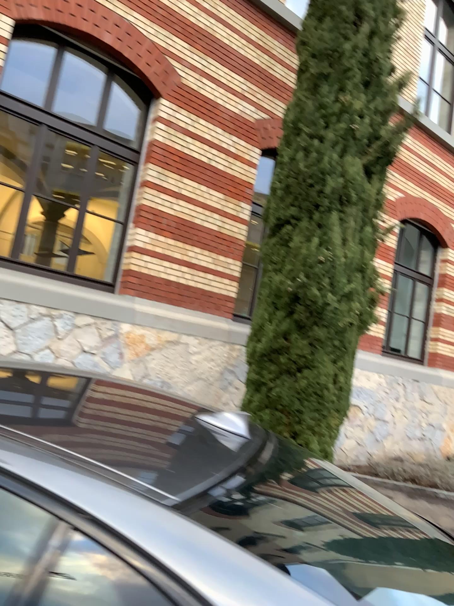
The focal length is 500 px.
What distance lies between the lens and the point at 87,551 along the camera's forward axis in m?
0.80

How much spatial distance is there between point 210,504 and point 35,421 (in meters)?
0.41

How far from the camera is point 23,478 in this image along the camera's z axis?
861 millimetres

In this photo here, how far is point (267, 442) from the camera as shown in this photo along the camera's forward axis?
1.38 meters

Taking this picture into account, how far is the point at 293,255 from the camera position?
16.4ft

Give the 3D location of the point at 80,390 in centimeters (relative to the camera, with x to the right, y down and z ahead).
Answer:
(-37, 24, 126)

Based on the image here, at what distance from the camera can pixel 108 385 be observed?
1376 mm

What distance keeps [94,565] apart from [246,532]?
0.87 feet

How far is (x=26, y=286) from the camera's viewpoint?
16.4ft

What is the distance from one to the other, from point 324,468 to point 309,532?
252mm

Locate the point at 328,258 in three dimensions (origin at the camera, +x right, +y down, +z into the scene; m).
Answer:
(1.01, -0.38, 4.97)

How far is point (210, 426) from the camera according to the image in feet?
4.50

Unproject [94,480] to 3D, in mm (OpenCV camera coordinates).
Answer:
(-233, 325, 891)

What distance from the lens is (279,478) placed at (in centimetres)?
124

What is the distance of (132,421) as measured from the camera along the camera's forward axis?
3.88ft
